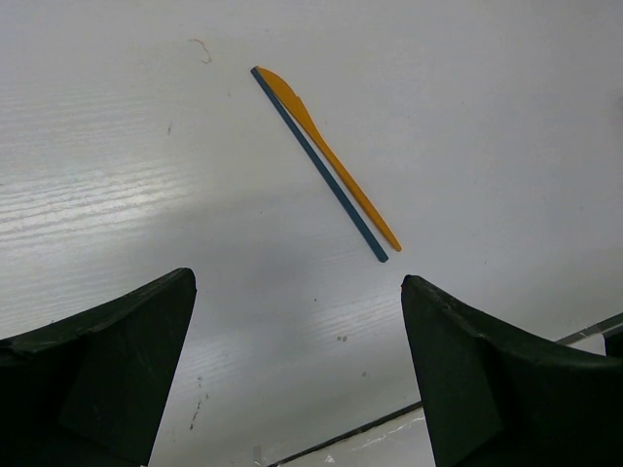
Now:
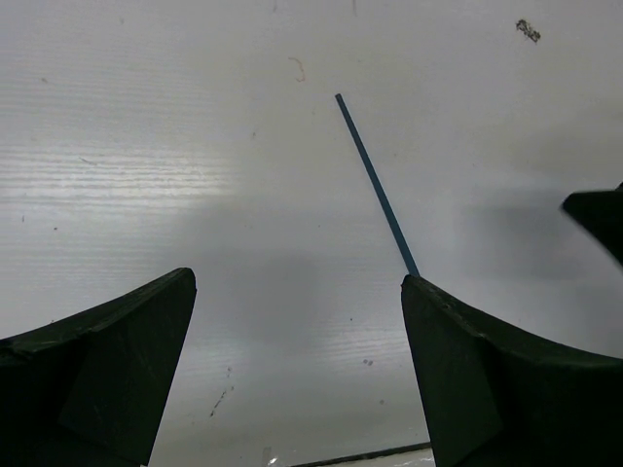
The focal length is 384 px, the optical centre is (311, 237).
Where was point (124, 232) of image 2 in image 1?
[49, 262]
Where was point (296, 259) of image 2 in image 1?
[245, 251]
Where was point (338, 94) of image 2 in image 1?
[253, 69]
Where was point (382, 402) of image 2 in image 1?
[364, 374]
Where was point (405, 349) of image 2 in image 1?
[378, 318]
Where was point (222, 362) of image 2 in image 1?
[190, 373]
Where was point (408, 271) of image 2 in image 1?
[364, 239]
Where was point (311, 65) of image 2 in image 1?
[216, 43]
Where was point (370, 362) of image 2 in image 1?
[344, 338]
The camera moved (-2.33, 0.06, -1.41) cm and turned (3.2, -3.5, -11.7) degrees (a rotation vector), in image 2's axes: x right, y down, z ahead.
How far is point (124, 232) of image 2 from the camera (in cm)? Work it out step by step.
Match in image 1: (49, 262)
Lens distortion: small
With the camera's turn undone = (49, 262) rotated by (-3.2, 3.5, 11.7) degrees = (80, 233)
Shift in x = 80 - 124 = -44 px
Pixels from centre = 80 - 311 = -231 px
Depth = (focal length * move right - pixels from centre * move ahead) / shift = (384 * (-2.33) - (-231) * (-1.41)) / (-44) = (-894.72 - 325.71) / (-44) = -1220.43 / (-44) = 27.7 cm
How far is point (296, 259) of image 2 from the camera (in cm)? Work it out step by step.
Match in image 1: (245, 251)
Lens distortion: small
With the camera's turn undone = (245, 251) rotated by (-3.2, 3.5, 11.7) degrees = (265, 261)
Shift in x = 265 - 296 = -31 px
Pixels from centre = 265 - 311 = -46 px
Depth = (focal length * move right - pixels from centre * move ahead) / shift = (384 * (-2.33) - (-46) * (-1.41)) / (-31) = (-894.72 - 64.86) / (-31) = -959.58 / (-31) = 31.0 cm
